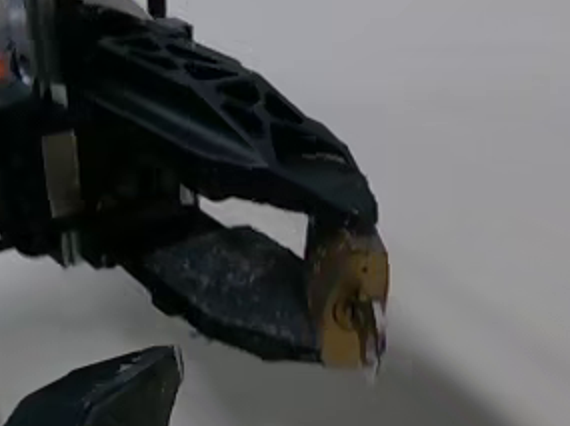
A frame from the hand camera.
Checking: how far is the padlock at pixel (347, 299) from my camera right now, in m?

0.134 metres

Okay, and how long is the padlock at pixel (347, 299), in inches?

0.9 inches

